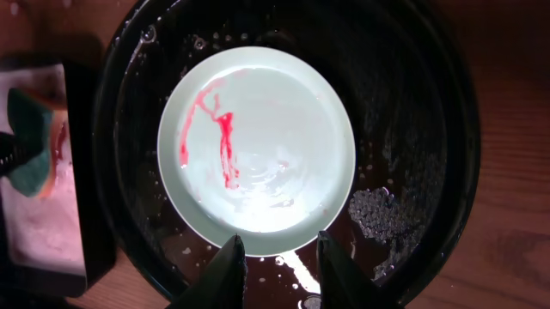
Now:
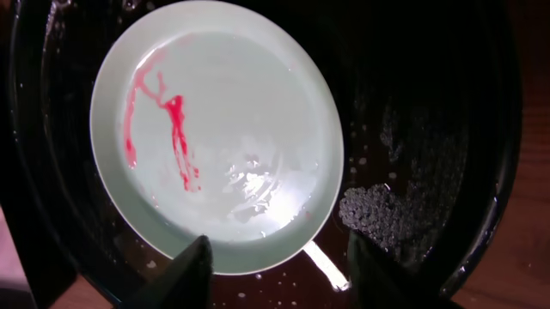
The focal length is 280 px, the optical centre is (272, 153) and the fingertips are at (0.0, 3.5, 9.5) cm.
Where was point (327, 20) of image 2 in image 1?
[346, 64]
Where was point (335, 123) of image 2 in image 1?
[349, 139]
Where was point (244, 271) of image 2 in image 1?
[268, 254]
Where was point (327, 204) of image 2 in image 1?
[339, 203]
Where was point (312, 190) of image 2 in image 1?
[328, 192]
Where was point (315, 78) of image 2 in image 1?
[336, 105]
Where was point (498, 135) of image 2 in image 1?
[466, 153]
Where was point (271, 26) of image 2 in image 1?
[305, 66]
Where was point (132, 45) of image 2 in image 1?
[199, 74]
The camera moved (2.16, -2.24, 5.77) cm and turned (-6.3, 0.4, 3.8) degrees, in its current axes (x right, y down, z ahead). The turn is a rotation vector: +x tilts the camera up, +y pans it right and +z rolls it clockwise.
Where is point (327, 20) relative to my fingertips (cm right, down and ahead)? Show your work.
Match in image 1: (346, 64)
Lens distortion: small
With the camera's turn undone = (346, 64) rotated by (6.3, -0.4, -3.8) degrees = (340, 24)
Disparity in x = 340 − 327 = 13 px
Pixels from centre = 340 − 272 = 68 px
Depth = (focal length × move right − pixels from centre × move ahead) ÷ disparity = (280 × 2.16 − 68 × 5.77) ÷ 13 = (604.8 − 392.36) ÷ 13 = 212.44 ÷ 13 = 16.3 cm
Right of the camera = (x − centre x) × depth ÷ focal length = (327 − 272) × 16.3 ÷ 280 = 3.2 cm
Down from the camera = (y − centre y) × depth ÷ focal length = (20 − 153) × 16.3 ÷ 280 = -7.7 cm
From the fingertips = (right, down, depth) − fingertips = (3.2, -7.7, 16.3) − (0.0, 3.5, 9.5) = (3.2, -11.2, 6.8) cm
Is that point where the fingertips would close? no
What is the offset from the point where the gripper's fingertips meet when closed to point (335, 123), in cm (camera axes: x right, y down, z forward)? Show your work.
Match in image 1: (349, 139)
Lens distortion: small
With the camera's turn undone = (349, 139) rotated by (6.3, -0.4, -3.8) degrees = (346, 103)
Disparity in y = 103 − 123 = -20 px
Pixels from centre = 103 − 153 = -50 px
Depth = (focal length × move down − pixels from centre × move ahead) ÷ disparity = (280 × (-2.24) − (-50) × 5.77) ÷ (-20) = (-627.2 − (-288.5)) ÷ (-20) = -338.7 ÷ (-20) = 16.9 cm
Right of the camera = (x − centre x) × depth ÷ focal length = (335 − 272) × 16.9 ÷ 280 = 3.8 cm
Down from the camera = (y − centre y) × depth ÷ focal length = (123 − 153) × 16.9 ÷ 280 = -1.8 cm
From the fingertips = (right, down, depth) − fingertips = (3.8, -1.8, 16.9) − (0.0, 3.5, 9.5) = (3.8, -5.3, 7.4) cm
Is that point where the fingertips would close? no
